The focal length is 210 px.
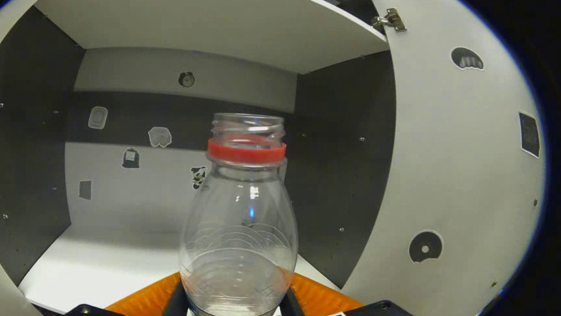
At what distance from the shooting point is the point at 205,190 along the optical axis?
0.083m

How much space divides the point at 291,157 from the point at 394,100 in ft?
0.923

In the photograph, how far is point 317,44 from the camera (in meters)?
0.308

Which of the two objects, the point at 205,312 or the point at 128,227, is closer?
the point at 205,312

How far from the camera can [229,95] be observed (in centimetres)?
40.6

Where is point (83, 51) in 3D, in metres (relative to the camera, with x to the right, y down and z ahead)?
(-0.376, -0.271, 0.223)

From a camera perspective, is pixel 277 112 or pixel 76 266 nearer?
pixel 76 266

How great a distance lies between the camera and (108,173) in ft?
0.986

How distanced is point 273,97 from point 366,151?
0.841 ft

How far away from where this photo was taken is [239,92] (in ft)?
1.361

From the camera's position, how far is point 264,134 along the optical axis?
78 mm

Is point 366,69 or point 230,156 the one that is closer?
point 230,156

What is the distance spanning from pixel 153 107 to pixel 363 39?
0.397 m

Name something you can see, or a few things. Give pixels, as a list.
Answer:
- clear plastic bottle (239, 240)

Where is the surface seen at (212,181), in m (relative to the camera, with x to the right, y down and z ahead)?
(-0.028, 0.011, 0.082)

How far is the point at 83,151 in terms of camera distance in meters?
0.267

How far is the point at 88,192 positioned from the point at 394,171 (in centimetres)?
53.3

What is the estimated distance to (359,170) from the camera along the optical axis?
0.990ft
